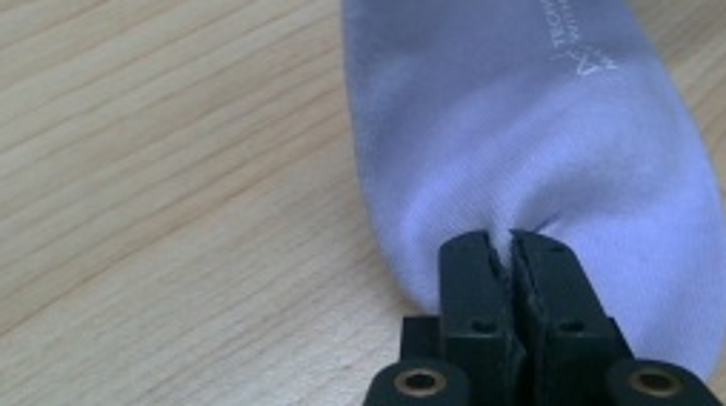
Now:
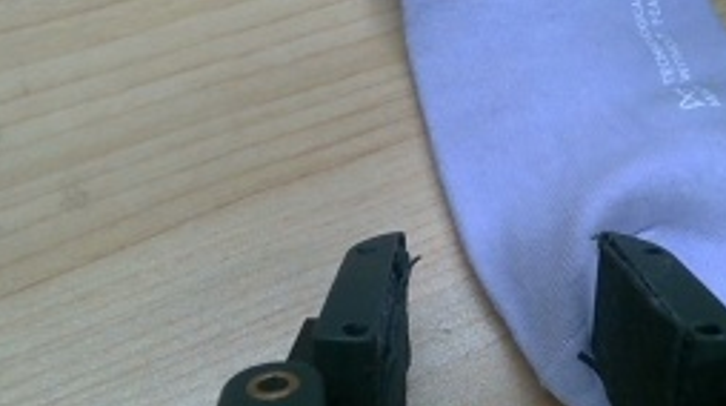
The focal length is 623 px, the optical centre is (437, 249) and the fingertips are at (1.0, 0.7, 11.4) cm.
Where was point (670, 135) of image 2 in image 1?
[573, 109]
